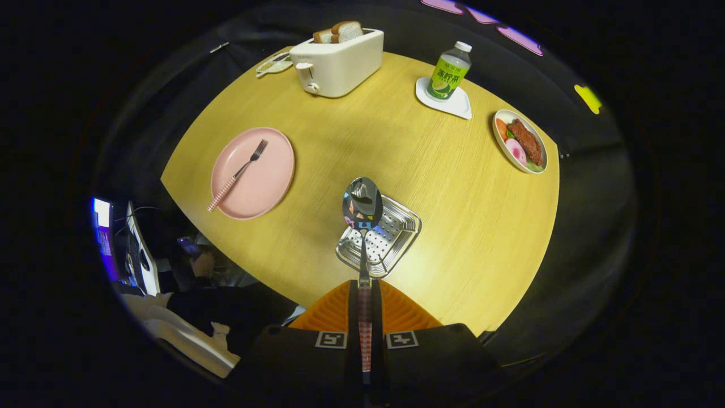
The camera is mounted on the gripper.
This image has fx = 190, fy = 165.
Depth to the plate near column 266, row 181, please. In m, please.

0.310 m

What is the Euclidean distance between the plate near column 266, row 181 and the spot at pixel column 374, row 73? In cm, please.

40.7 cm

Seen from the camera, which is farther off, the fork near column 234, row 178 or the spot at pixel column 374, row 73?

the spot at pixel column 374, row 73

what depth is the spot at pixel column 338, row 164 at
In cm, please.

32.2 cm

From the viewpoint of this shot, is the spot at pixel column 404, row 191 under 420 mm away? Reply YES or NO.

YES

